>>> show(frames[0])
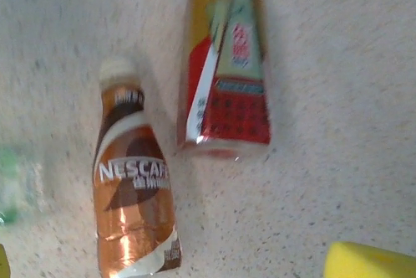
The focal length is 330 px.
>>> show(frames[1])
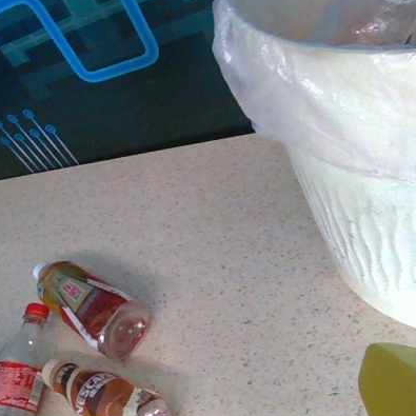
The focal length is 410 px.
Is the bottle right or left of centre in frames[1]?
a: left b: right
a

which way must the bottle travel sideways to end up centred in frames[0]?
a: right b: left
a

